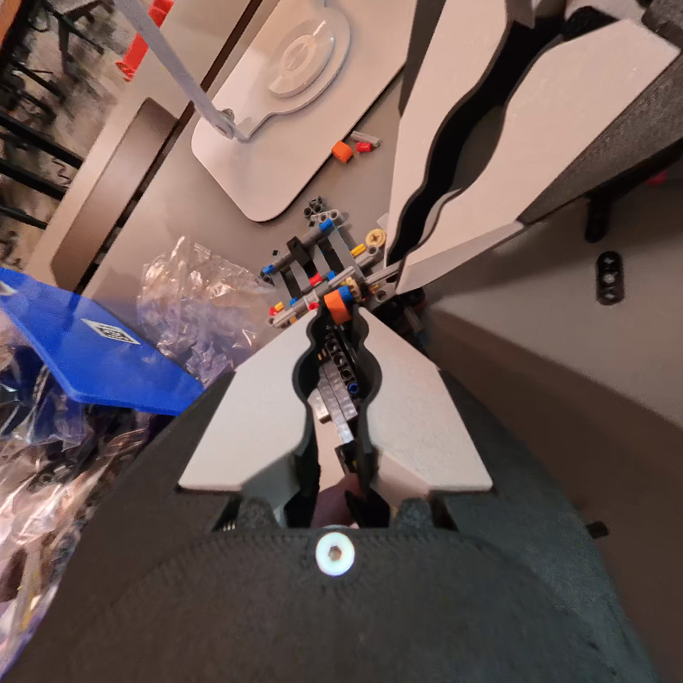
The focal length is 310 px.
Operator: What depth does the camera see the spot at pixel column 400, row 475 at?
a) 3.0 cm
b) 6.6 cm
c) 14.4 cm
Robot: b
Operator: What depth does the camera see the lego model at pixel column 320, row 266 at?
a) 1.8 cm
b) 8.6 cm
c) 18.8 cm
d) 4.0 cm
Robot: c
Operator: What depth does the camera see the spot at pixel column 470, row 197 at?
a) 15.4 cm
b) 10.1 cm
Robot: b
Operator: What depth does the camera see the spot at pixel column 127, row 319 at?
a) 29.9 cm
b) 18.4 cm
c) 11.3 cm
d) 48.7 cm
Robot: a
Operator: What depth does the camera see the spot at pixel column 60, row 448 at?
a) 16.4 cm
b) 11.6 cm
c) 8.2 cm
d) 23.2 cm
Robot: a
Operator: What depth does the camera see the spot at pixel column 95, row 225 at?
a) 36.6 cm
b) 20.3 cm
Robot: a
